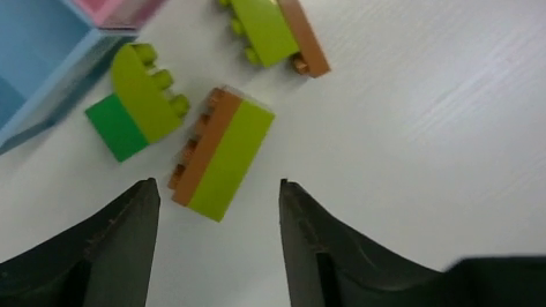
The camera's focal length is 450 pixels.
### To move the view from the green-ended brick @ (135, 104) over to the lime-orange brick @ (231, 155), should the camera pan left or right?
Right

### If this image were a map with north pointing up, which of the green-ended brick @ (135, 104) or the lime-orange brick @ (231, 155) would lie further north?
The green-ended brick

### In the camera view, does sliding the lime-orange brick @ (231, 155) away from the green-ended brick @ (135, 104) mean moving it right or left?
Right

